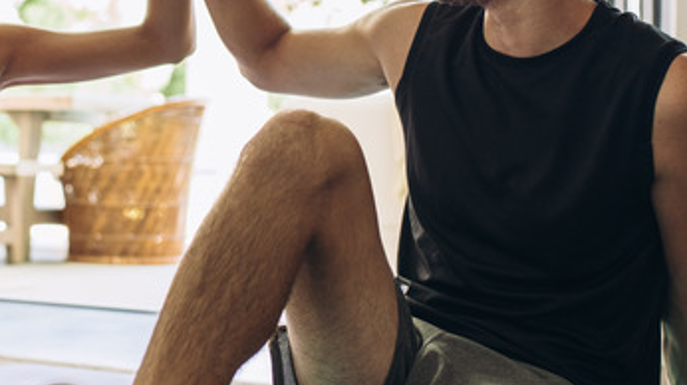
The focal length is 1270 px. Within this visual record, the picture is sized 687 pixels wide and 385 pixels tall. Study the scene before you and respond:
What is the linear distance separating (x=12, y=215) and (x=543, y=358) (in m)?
4.38

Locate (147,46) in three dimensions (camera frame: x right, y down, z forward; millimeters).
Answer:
(-298, -223, 1926)

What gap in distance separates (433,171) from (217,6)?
18.2 inches

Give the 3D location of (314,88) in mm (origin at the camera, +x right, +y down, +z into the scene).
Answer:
(-40, -145, 1782)

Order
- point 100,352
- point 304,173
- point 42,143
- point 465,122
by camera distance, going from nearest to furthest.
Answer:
point 304,173 < point 465,122 < point 100,352 < point 42,143

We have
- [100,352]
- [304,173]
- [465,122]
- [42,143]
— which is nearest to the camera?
[304,173]

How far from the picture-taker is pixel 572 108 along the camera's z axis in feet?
4.79

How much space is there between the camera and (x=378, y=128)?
3.53 metres

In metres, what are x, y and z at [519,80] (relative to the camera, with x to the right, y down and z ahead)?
(0.20, -0.13, 1.51)

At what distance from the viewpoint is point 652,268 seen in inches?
59.4

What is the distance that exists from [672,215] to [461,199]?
0.74 ft

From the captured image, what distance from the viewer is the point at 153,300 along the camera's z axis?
445cm

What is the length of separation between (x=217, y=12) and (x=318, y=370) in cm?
62

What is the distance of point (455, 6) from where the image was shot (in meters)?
1.66

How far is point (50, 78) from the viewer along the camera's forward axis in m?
1.97

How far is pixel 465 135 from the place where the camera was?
4.94 feet

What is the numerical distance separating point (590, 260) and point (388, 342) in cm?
25

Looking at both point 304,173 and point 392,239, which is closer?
point 304,173

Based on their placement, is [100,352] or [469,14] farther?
[100,352]

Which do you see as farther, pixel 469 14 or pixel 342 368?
pixel 469 14

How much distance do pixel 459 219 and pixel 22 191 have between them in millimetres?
4232

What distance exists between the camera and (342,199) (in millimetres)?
1305

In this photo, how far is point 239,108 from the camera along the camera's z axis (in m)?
6.70
